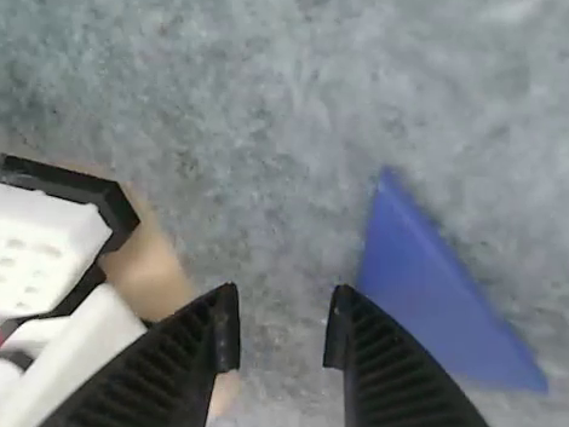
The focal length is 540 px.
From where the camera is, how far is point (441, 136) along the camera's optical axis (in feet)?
0.366

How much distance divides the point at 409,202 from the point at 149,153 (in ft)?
0.207

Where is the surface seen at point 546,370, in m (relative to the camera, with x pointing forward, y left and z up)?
(0.136, -0.065, -0.039)

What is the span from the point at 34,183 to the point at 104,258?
28 mm

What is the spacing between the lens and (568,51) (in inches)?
3.83

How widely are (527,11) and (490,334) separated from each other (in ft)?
0.233

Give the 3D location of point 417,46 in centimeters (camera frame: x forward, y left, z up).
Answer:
(10.3, -2.5, 3.1)

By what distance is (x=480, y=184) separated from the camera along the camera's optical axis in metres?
0.115

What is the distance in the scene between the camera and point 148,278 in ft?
0.516

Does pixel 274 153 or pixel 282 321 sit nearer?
pixel 274 153

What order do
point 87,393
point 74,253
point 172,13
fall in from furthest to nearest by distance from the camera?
point 74,253 → point 172,13 → point 87,393

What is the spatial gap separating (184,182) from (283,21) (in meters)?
0.047

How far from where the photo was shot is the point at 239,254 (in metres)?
0.143

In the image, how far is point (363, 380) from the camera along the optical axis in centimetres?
9.8

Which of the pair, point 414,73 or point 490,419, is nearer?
point 414,73

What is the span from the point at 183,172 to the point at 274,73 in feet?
0.117

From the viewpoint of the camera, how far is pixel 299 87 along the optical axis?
0.374 feet

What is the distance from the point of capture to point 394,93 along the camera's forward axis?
10.9cm

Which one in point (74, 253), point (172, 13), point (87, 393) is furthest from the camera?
point (74, 253)

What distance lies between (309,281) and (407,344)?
39 millimetres

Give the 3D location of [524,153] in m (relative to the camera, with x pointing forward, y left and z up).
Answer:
(0.109, -0.048, 0.012)

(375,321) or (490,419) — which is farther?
(490,419)

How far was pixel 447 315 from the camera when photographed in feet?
0.421
